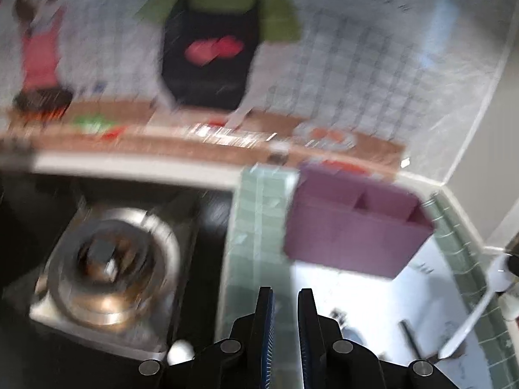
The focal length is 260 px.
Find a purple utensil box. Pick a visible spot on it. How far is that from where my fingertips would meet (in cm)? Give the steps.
Where the fingertips would meet: pixel (282, 294), depth ≈ 13.1 cm
Purple utensil box: pixel (347, 221), depth ≈ 29.3 cm
Ahead = object depth - fingertip depth = 29.3 - 13.1 = 16.2 cm
Right of the fingertips ≈ 7.3 cm
Down from the fingertips ≈ -4.0 cm
Straight-line distance = sqrt(ahead^2 + right^2 + down^2) = sqrt(16.2^2 + 7.3^2 + (-4.0)^2) = 18.2 cm
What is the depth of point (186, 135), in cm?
44.0
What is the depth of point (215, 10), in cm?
29.2
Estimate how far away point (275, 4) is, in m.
0.293
